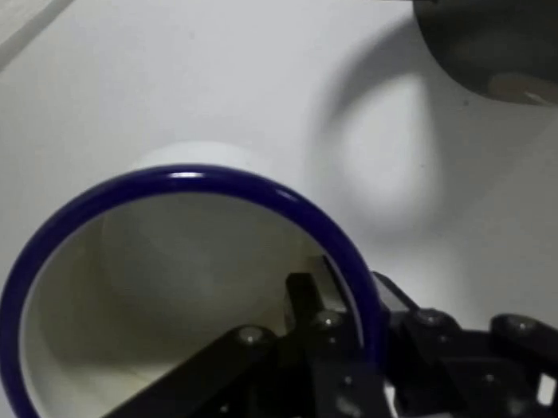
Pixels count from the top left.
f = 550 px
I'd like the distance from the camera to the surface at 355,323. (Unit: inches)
About 5.0 inches.
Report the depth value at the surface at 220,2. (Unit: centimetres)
It's 18.7 centimetres away.
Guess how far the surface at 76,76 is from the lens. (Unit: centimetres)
Roughly 18.5 centimetres.
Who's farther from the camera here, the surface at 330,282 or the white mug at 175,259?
The white mug at 175,259 is the more distant one.
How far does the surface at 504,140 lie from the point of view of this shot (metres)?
Maybe 0.217 metres.
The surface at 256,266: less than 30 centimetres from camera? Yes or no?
yes
